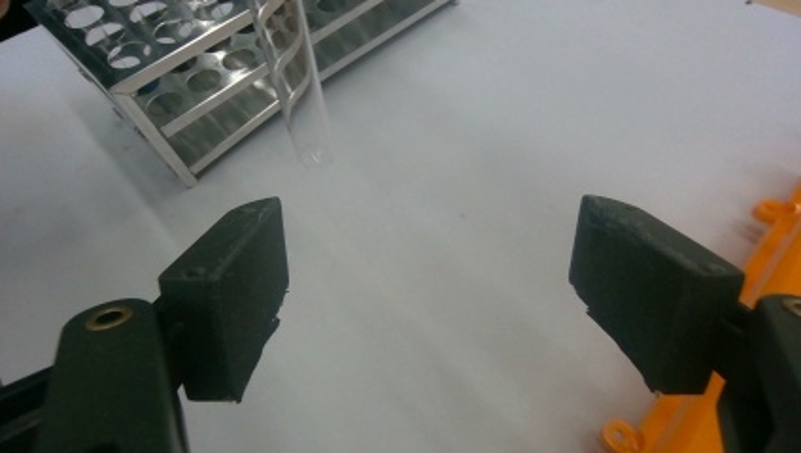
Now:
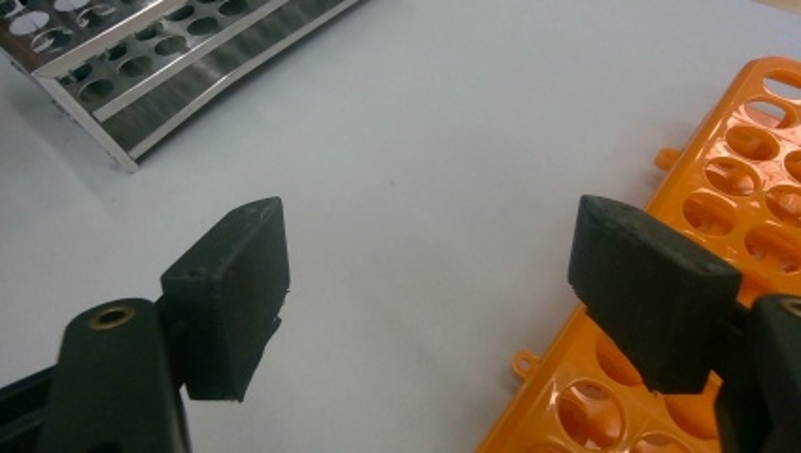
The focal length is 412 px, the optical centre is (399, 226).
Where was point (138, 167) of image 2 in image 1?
[197, 182]
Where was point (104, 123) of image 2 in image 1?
[170, 139]
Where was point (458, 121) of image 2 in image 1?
[530, 153]
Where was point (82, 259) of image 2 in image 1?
[139, 278]
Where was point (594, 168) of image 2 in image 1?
[680, 214]
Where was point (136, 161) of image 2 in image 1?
[196, 176]
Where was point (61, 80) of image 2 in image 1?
[134, 96]
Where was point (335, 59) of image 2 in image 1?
[399, 78]
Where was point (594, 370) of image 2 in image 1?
out of view
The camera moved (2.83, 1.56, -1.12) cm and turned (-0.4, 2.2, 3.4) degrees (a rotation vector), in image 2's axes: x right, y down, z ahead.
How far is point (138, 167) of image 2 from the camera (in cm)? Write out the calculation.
Same point in image 1: (197, 182)
Lens distortion: small
Corrected for the turn = (197, 182) rotated by (0.4, -2.2, -3.4) degrees = (174, 191)
Parallax in x = 174 - 138 = 36 px
Pixels from centre = 174 - 399 = -225 px
Depth = (focal length · move right - pixels from centre · move ahead) / parallax = (412 · 2.83 - (-225) · (-1.12)) / 36 = (1165.96 - 252) / 36 = 913.96 / 36 = 25.4 cm
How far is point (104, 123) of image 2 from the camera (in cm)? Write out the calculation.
Same point in image 1: (170, 139)
Lens distortion: small
Corrected for the turn = (170, 139) rotated by (0.4, -2.2, -3.4) degrees = (143, 149)
Parallax in x = 143 - 104 = 39 px
Pixels from centre = 143 - 399 = -256 px
Depth = (focal length · move right - pixels from centre · move ahead) / parallax = (412 · 2.83 - (-256) · (-1.12)) / 39 = (1165.96 - 286.72) / 39 = 879.24 / 39 = 22.5 cm
